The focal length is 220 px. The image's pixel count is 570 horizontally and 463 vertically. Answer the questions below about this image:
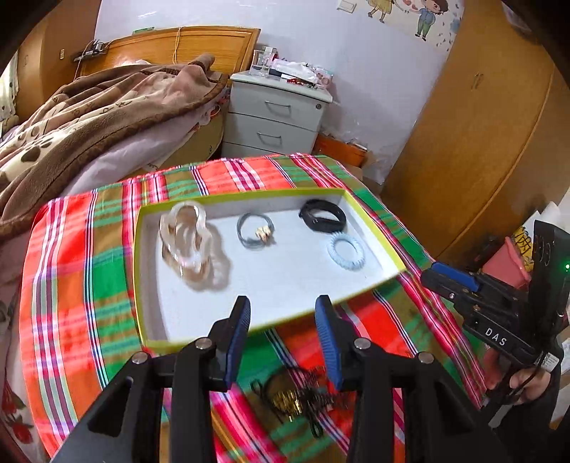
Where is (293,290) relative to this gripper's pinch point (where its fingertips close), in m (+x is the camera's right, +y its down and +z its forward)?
(0.012, 0.011, 0.086)

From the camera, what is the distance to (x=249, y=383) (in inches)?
5.94

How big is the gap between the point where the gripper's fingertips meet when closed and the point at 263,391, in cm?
8.6

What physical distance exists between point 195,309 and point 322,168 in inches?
13.36

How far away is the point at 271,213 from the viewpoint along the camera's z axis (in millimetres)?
281

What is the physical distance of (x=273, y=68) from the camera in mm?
766

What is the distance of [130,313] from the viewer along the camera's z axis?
0.517 ft

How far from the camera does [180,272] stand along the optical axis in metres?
0.195

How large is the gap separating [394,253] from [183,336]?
0.821 ft

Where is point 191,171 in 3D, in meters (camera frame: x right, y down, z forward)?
(-0.136, -0.112, 0.298)

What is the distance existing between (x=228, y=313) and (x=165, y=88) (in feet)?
3.122

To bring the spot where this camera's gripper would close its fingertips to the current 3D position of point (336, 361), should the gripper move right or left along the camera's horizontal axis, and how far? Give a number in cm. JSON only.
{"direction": "right", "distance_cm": 2.1}

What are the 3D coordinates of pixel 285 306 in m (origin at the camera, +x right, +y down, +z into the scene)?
(0.004, 0.058, 0.203)

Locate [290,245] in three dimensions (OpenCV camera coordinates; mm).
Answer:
(11, 1, 255)

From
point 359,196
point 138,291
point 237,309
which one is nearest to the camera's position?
point 237,309

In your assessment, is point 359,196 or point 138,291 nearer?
point 138,291

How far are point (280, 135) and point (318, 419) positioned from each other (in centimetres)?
91.1

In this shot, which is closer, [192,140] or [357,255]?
[357,255]

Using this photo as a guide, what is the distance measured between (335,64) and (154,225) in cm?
127.6

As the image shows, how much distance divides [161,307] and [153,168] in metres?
0.473

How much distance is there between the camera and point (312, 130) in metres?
0.796

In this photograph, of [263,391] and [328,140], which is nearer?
[263,391]

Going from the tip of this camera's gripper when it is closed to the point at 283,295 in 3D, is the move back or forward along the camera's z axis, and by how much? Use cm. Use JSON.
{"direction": "forward", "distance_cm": 8.0}

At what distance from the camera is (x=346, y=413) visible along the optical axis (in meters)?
0.147

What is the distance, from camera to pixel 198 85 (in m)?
0.600

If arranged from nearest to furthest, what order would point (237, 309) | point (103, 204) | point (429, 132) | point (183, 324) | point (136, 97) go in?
point (237, 309) < point (183, 324) < point (103, 204) < point (136, 97) < point (429, 132)

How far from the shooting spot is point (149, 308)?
160 millimetres
